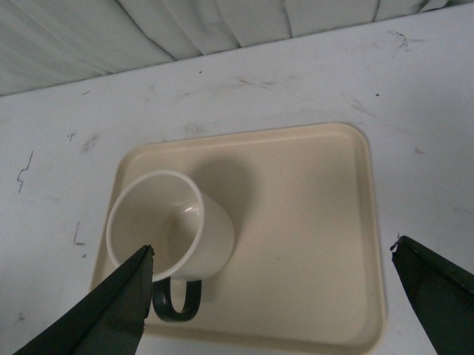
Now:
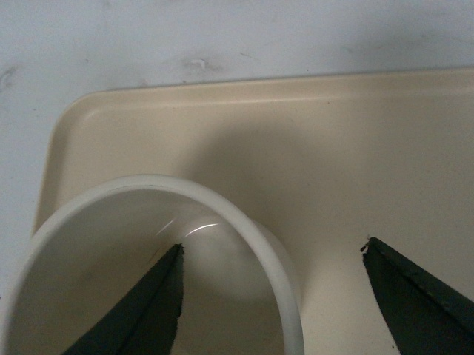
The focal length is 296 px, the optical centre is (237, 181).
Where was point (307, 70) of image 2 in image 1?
[245, 129]
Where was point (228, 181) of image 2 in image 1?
[204, 186]
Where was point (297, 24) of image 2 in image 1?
[242, 106]
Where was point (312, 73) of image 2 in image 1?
[247, 130]
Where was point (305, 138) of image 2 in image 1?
[242, 162]
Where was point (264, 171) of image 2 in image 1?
[222, 180]
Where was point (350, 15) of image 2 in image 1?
[267, 100]
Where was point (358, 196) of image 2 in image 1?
[265, 188]
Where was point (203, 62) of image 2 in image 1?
[195, 128]
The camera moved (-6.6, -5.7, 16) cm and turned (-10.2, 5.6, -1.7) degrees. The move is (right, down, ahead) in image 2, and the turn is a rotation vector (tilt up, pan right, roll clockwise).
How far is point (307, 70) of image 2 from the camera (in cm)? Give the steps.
In image 1: (245, 129)
Lens distortion: small
Corrected for the turn = (245, 129) rotated by (10.2, -5.6, 1.7) degrees = (218, 72)
Disparity in x = 218 - 307 = -89 px
Pixels from centre = 218 - 237 = -19 px
Depth = (focal length * move right - pixels from centre * move ahead) / disparity = (296 * (-6.6) - (-19) * 16) / (-89) = (-1953.6 - (-304)) / (-89) = -1649.6 / (-89) = 18.5 cm
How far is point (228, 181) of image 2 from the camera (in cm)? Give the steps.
In image 1: (204, 186)
Lens distortion: small
Corrected for the turn = (204, 186) rotated by (10.2, -5.6, 1.7) degrees = (174, 131)
Disparity in x = 174 - 228 = -54 px
Pixels from centre = 174 - 237 = -63 px
Depth = (focal length * move right - pixels from centre * move ahead) / disparity = (296 * (-6.6) - (-63) * 16) / (-54) = (-1953.6 - (-1008)) / (-54) = -945.6 / (-54) = 17.5 cm
